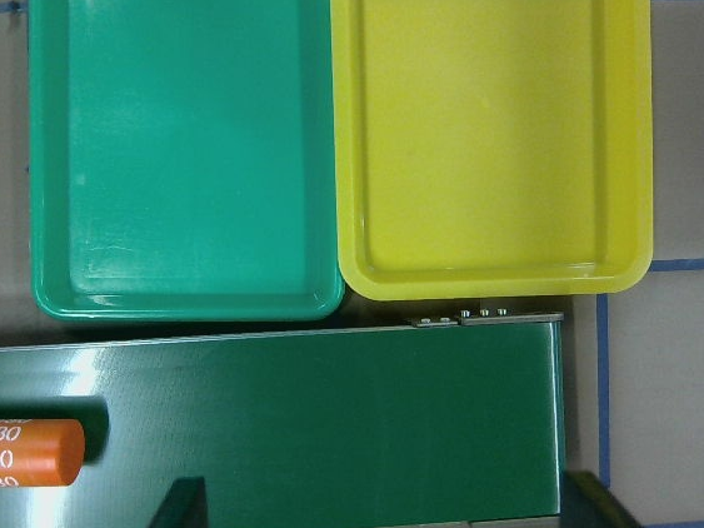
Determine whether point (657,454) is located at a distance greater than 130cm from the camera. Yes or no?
No.
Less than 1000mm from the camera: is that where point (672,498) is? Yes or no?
Yes.
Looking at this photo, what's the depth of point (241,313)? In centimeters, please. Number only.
47.6
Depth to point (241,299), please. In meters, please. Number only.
0.490
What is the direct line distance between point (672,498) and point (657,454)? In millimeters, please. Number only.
44
